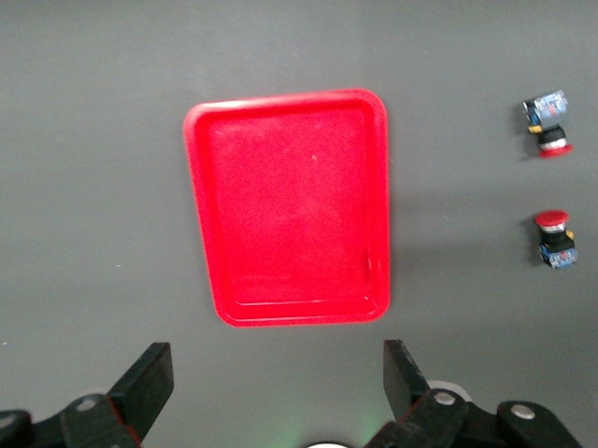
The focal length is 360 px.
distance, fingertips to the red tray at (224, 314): 42.0 centimeters
